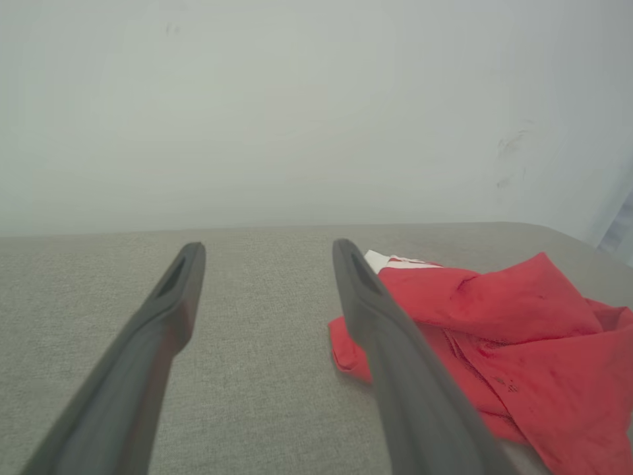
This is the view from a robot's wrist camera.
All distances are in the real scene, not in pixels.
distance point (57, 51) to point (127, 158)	0.180 m
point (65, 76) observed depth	0.432 m
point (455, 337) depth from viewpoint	0.253 m
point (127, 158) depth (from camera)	0.515 m
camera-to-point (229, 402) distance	0.217 m
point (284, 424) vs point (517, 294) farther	Point (517, 294)
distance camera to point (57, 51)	0.416 m
